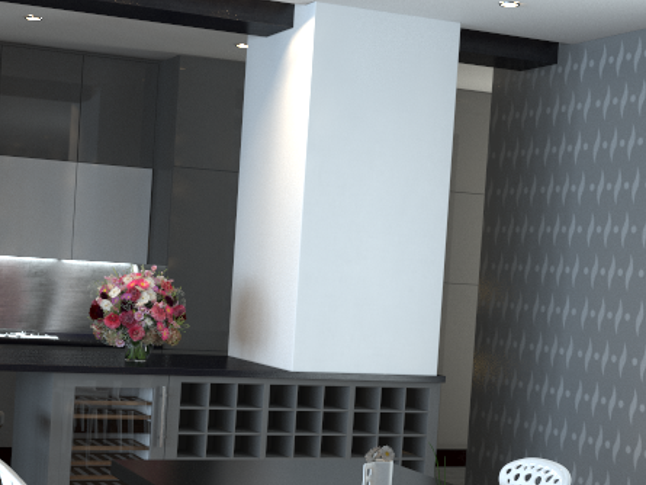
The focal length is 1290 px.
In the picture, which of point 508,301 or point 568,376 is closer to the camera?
point 568,376

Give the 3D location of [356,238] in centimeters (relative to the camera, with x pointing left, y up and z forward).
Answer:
(-19, 2, 736)

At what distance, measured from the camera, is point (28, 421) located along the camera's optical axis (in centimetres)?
711

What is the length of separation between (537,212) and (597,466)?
5.54 feet

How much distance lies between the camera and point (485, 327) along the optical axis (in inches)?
346

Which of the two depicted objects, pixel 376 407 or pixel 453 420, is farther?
pixel 453 420

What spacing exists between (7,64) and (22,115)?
0.37m

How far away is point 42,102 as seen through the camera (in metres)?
9.25

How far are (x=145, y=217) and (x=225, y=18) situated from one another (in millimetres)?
2647

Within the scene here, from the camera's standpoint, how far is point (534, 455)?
817 centimetres

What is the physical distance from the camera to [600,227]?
25.5ft

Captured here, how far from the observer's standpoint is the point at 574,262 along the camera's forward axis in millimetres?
7957

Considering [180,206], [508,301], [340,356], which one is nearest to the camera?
[340,356]

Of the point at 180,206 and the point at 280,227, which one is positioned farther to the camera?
the point at 180,206

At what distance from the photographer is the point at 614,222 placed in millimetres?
7642

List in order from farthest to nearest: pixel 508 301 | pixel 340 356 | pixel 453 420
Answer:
pixel 453 420, pixel 508 301, pixel 340 356

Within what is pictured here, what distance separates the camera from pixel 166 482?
177 inches

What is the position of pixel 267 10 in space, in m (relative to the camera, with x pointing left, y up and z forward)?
(0.32, 1.32, 7.41)

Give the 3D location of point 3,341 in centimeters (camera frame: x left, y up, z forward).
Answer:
(219, -68, 870)

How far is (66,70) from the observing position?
9.33 m

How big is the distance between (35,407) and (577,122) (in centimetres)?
369

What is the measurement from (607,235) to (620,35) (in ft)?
3.84

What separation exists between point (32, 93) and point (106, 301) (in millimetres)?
2791
